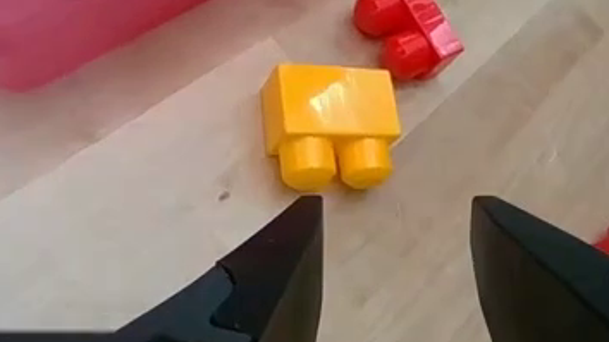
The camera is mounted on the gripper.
Compared with the surface at (147, 23), is the surface at (530, 296) closer to the camera?
Yes.
The surface at (429, 184) — depth, in millimetres? Roughly is fine. Leave out the unit.
321
how far apart the surface at (530, 296) and the surface at (147, 23)
Answer in millimetres. Roughly is fine. Leave out the unit.
246
Could you estimate how far the surface at (467, 236) is from the camera, in millimetres? Roughly is fine. Leave out the unit.
318
The surface at (334, 105) is how far from the camera, in millimetres? Roughly is fine. Leave out the unit.
280
How far from the surface at (334, 105) is the surface at (429, 184), in millimetres? Roughly is fine. Leave out the unit.
81
